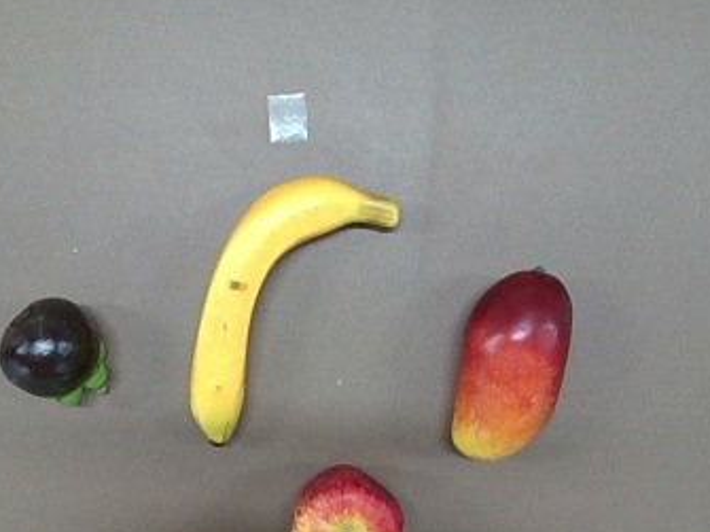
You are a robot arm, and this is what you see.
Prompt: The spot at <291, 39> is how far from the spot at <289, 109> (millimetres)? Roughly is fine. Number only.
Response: 43

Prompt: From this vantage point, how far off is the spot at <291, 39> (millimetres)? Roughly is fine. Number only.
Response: 534

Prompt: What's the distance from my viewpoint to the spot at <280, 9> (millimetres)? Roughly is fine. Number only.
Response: 533

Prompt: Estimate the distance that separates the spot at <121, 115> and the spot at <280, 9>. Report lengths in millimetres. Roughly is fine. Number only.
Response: 120

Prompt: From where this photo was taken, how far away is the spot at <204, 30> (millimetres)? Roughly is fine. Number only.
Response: 531

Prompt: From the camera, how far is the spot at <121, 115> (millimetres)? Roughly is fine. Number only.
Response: 531

